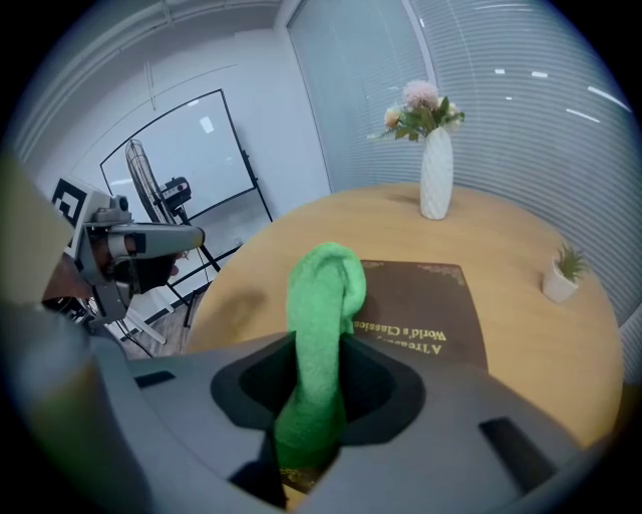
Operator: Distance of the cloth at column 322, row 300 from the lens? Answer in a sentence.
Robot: The depth is 3.8 inches.
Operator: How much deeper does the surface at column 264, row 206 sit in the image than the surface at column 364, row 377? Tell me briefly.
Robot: Something like 47.0 inches.
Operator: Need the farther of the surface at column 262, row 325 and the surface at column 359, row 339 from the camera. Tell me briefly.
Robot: The surface at column 262, row 325, I'd say.
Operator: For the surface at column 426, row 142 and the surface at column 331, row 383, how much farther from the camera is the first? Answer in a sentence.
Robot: The surface at column 426, row 142 sits 5.8 inches further back.
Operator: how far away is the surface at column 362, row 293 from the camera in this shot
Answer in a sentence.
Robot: It's about 4.2 inches away.
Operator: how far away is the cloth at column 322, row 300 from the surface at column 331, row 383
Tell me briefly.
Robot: approx 2.2 inches
